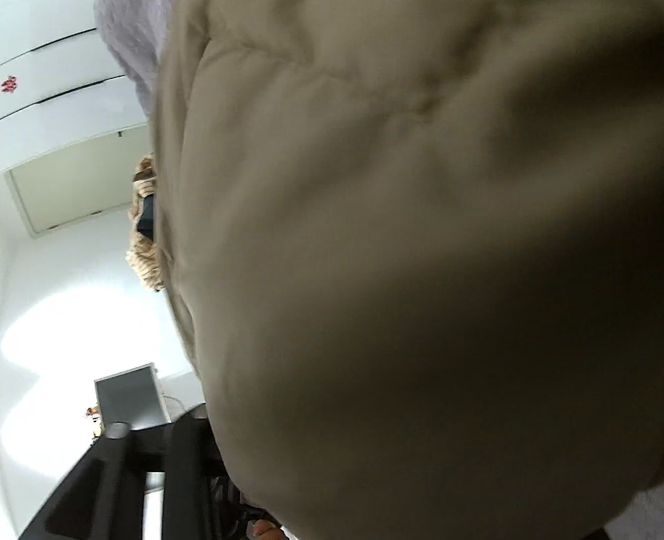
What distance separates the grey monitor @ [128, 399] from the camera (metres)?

1.45 m.

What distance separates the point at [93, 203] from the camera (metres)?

2.43 m.

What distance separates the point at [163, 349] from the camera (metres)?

1.81 m.

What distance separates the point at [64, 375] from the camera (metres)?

1.46 m.

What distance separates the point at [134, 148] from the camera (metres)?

2.23 m.

